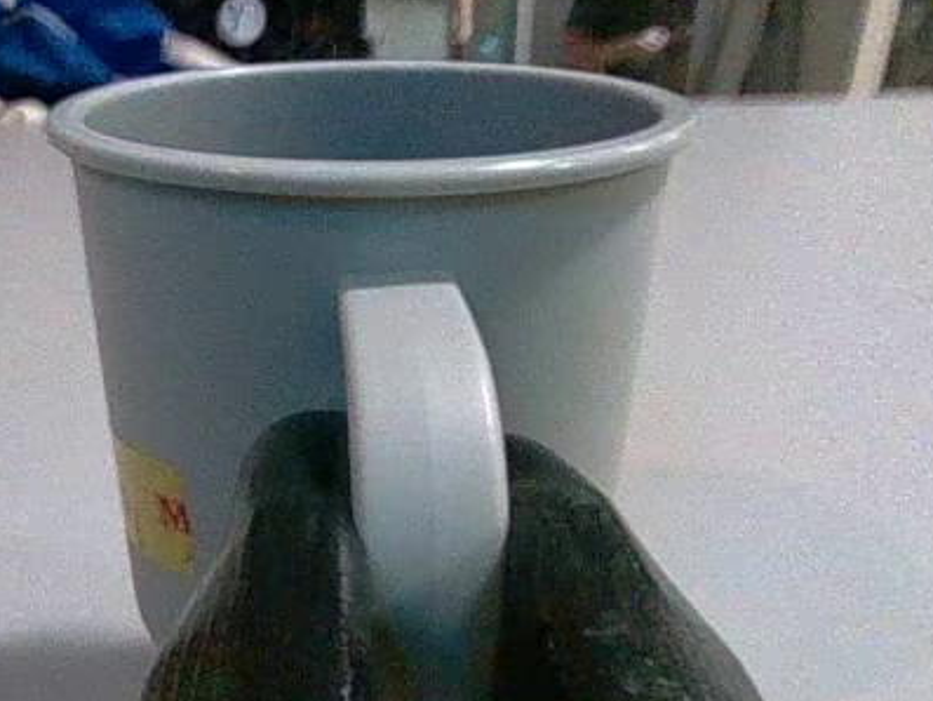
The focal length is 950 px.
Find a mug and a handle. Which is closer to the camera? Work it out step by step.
Mug: at (410, 245), depth ≈ 9.6 cm
Handle: at (426, 419), depth ≈ 7.4 cm
Depths: 7.4 < 9.6
Closer: handle
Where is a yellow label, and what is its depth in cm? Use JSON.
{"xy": [153, 490], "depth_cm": 13.6}
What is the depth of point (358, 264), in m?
0.10
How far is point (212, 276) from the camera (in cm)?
10.7
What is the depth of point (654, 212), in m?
0.12
